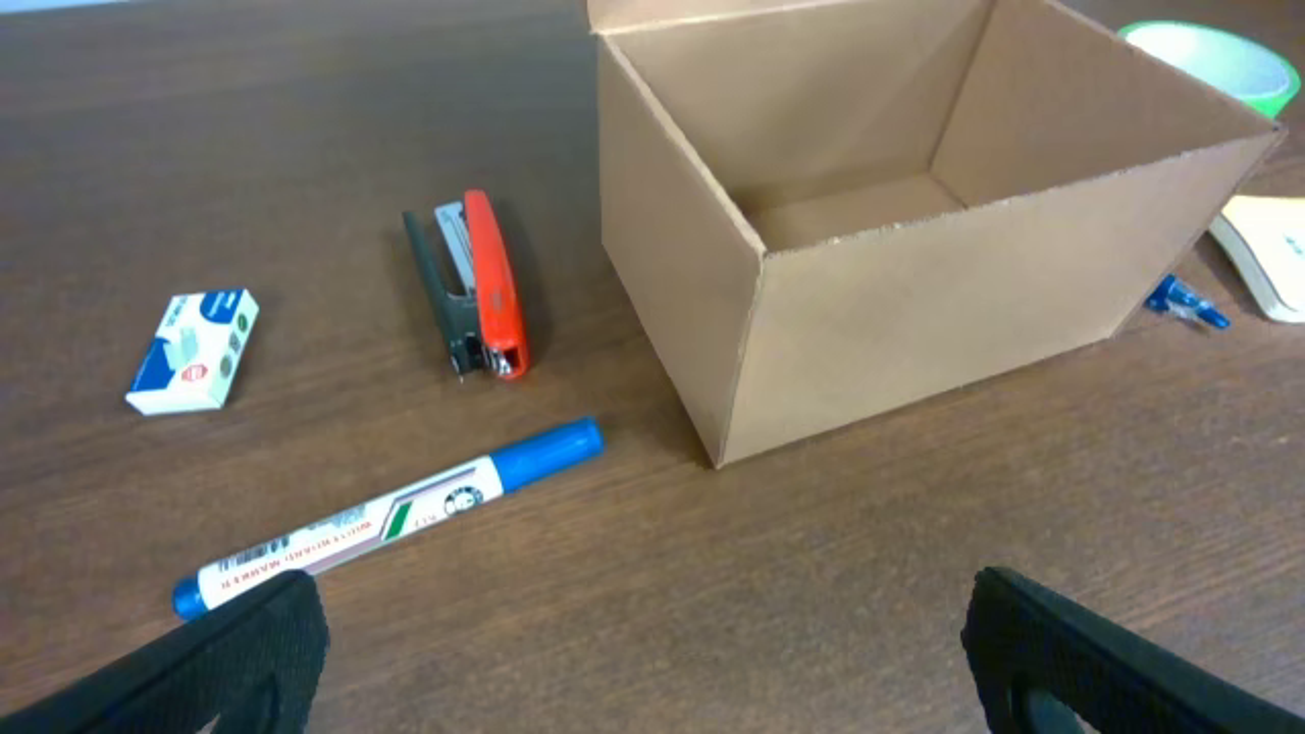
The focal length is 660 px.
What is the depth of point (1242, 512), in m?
0.239
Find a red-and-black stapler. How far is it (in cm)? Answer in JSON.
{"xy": [476, 286], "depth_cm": 27.0}
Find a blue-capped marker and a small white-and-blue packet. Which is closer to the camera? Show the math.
Blue-capped marker: pixel (386, 516), depth ≈ 21.3 cm
Small white-and-blue packet: pixel (192, 351), depth ≈ 25.1 cm
Compare the depths: 21.3 < 25.1
Closer to the camera: blue-capped marker
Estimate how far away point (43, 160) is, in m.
0.349
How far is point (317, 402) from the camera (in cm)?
25.6
